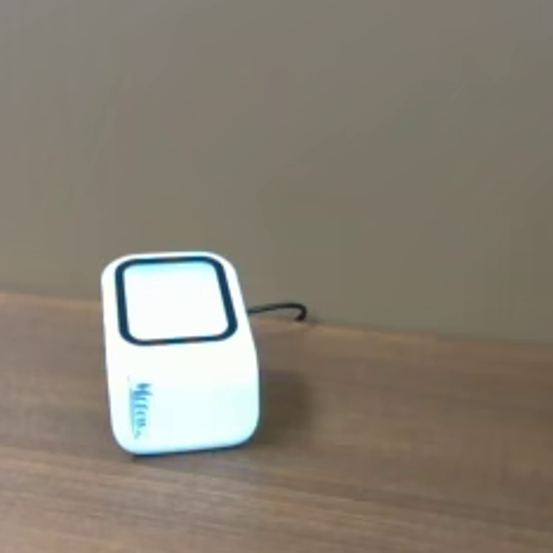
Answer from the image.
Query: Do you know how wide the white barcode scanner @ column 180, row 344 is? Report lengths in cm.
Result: 8.8
